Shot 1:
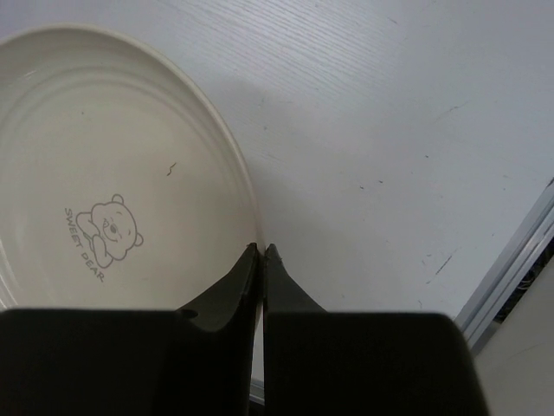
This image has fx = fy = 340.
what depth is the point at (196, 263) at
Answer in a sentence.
The depth is 176 millimetres.

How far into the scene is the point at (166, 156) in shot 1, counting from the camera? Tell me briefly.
About 166 millimetres.

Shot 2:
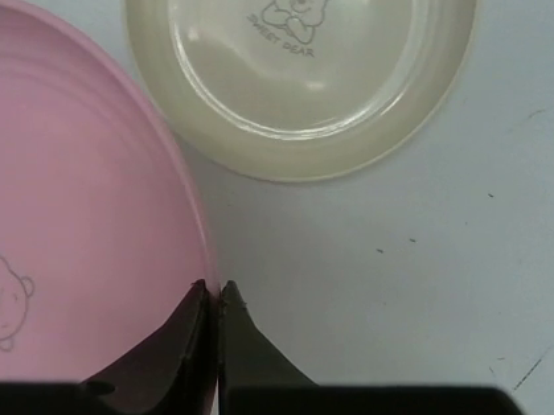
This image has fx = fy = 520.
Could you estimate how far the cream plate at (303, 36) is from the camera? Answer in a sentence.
It's about 321 millimetres away.

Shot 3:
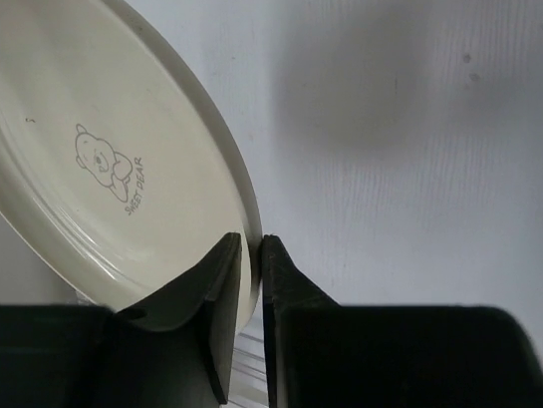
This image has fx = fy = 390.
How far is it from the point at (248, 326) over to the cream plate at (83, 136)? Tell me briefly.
About 356 millimetres.

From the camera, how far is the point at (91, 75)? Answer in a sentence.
The depth is 162 millimetres.

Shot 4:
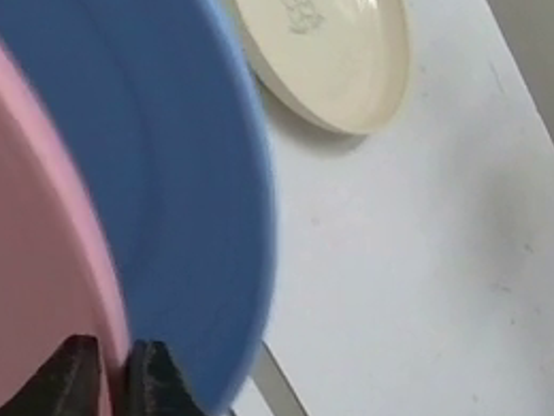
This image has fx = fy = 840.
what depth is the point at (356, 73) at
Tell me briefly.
Somewhere near 610 millimetres.

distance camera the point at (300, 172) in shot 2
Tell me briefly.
343 millimetres from the camera.

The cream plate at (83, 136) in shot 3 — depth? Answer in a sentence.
It's roughly 189 millimetres from the lens.

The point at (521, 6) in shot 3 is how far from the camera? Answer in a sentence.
That's 254 millimetres.

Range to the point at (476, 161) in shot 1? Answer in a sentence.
The camera is 376 millimetres from the point at (476, 161) in shot 1.

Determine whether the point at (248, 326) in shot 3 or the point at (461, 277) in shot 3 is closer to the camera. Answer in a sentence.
I'd say the point at (461, 277) in shot 3.

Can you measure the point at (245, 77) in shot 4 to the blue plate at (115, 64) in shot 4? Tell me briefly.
Approximately 39 millimetres.

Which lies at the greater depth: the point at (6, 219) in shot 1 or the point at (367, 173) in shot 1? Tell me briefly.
the point at (367, 173) in shot 1

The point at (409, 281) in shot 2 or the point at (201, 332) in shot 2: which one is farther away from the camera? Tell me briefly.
The point at (409, 281) in shot 2.

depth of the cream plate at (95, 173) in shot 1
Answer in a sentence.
It's 181 millimetres away.

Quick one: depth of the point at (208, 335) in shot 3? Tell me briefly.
Around 80 millimetres.

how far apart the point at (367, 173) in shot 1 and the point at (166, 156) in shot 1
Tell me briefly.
267 millimetres or so.

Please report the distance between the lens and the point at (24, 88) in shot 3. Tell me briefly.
189 millimetres, roughly.

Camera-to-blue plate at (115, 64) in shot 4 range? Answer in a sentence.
The blue plate at (115, 64) in shot 4 sits about 188 millimetres away.

